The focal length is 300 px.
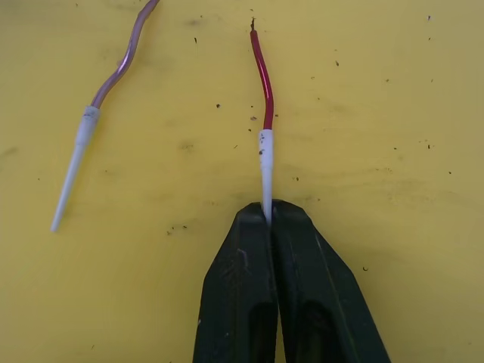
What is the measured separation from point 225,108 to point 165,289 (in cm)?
7.0

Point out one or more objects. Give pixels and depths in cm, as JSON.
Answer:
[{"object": "pale candle", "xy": [88, 123], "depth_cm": 10.9}, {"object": "red candle", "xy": [265, 83], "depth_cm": 12.1}]

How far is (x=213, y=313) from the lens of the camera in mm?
61

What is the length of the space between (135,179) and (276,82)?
69mm

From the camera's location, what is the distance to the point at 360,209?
10.8 cm

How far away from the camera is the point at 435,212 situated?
11.0 cm

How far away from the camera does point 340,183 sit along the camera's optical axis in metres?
0.111

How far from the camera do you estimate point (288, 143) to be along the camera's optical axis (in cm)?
11.4

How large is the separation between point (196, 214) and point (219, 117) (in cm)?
3.9

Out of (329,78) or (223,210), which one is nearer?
(223,210)

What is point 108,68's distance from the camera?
0.393ft

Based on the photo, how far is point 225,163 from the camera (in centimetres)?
11.0

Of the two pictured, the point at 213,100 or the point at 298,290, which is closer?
the point at 298,290

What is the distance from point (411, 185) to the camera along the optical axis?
0.113 metres

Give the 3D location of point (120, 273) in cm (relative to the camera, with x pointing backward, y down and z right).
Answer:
(-9.4, 2.9, -3.9)

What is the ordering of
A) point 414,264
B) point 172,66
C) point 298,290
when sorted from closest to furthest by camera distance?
point 298,290 → point 414,264 → point 172,66

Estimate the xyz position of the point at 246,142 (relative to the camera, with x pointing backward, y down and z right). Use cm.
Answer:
(-11.3, -1.5, 0.1)
